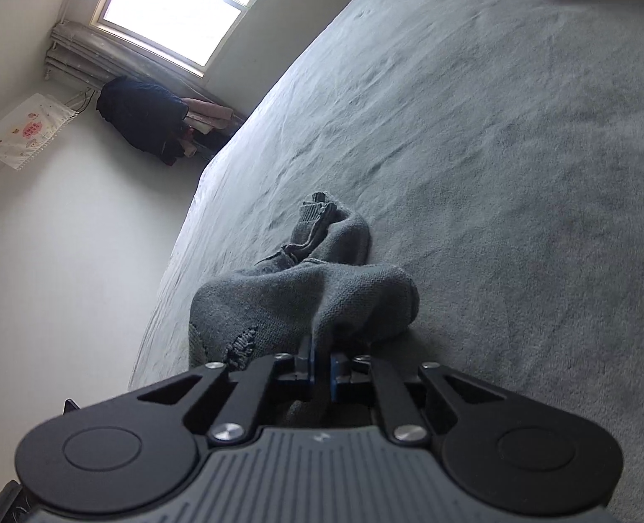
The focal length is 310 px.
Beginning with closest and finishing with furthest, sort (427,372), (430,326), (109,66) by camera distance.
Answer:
(427,372), (430,326), (109,66)

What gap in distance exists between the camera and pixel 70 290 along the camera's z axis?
1402mm

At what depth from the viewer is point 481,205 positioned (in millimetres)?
148

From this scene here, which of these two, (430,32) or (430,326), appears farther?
(430,32)

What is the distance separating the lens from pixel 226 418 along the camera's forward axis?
0.060 metres

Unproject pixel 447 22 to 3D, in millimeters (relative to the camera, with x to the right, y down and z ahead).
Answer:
(146, -278, 260)

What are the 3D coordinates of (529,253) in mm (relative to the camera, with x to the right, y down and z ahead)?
(90, -4, 114)

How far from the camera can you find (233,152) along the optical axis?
1178 mm

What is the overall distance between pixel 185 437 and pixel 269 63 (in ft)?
8.507

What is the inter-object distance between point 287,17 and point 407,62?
2.194 metres

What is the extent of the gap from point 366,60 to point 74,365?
1865 millimetres

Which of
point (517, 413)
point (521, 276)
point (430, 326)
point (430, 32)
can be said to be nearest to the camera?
point (517, 413)

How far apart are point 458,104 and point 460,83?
29 millimetres

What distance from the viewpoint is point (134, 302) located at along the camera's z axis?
1.685m

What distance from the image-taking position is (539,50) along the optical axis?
0.462 ft

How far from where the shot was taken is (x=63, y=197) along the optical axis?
5.121ft

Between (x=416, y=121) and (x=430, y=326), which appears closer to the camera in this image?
(x=430, y=326)

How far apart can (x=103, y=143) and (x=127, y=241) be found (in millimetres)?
959

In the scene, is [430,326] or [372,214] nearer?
[430,326]

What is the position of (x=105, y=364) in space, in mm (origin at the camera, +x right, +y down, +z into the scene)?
(-1219, 576, 1376)

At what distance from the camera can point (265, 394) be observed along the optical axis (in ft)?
0.241

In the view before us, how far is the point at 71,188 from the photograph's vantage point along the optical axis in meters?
1.631

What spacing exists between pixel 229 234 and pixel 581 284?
21.91 inches
